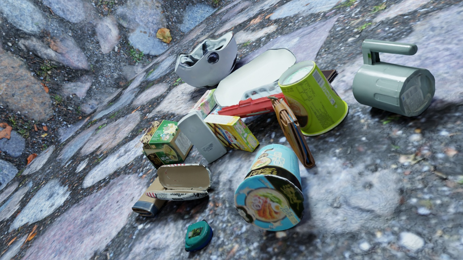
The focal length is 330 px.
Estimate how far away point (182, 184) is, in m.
0.711
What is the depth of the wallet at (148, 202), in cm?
83.6
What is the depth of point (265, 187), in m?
0.500
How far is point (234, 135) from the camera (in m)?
0.779
